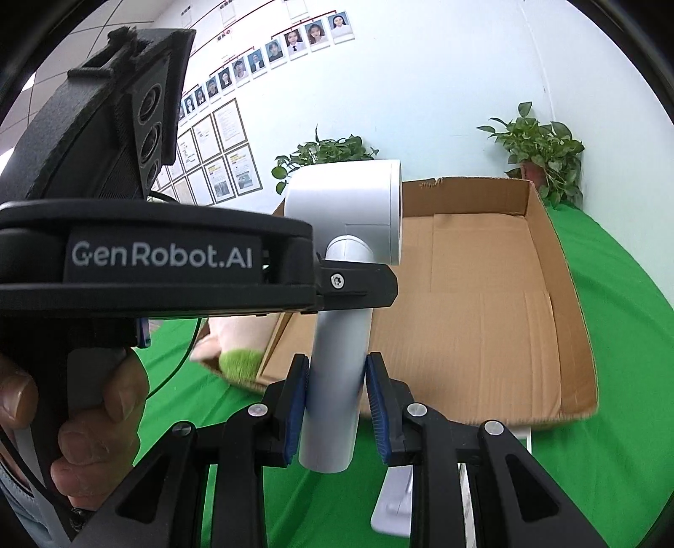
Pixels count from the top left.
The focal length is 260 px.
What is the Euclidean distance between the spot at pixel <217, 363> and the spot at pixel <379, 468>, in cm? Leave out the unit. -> 19
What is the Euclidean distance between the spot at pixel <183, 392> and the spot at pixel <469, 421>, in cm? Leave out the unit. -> 38
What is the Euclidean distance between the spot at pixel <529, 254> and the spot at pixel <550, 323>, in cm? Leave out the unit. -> 12
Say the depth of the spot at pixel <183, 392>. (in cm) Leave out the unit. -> 32
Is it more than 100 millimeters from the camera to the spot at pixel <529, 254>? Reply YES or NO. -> YES
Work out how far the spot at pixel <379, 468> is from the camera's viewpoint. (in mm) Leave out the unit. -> 193
